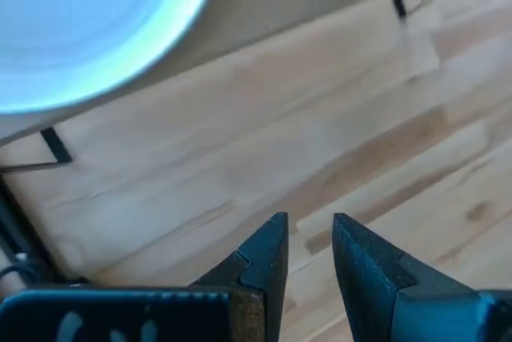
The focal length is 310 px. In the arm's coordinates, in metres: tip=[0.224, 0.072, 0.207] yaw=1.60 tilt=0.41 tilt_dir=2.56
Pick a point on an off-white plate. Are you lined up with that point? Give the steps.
Off-white plate: at (67, 39)
Going straight down, the gripper lands at: (246, 189)
Offset right in the picture ≈ -0.107 m
Offset up in the picture ≈ 0.086 m
Picture right, in the arm's axes = (cos(yaw), sin(yaw)) = (cos(1.60), sin(1.60)) = (-0.029, 1.000)
Picture up, in the arm's axes = (-sin(yaw), cos(yaw)) = (-1.000, -0.029)
Move = offset right * picture right + offset up * picture up = -0.107 * (-0.029, 1.000) + 0.086 * (-1.000, -0.029) = (-0.083, -0.109) m
Target = tip + move = (0.224, 0.072) + (-0.083, -0.109) = (0.141, -0.037) m
Distance to move = sqrt((-0.083)^2 + (-0.109)^2) = 0.137 m
Lined up (within 0.02 m)? 0.137 >= 0.02, so no
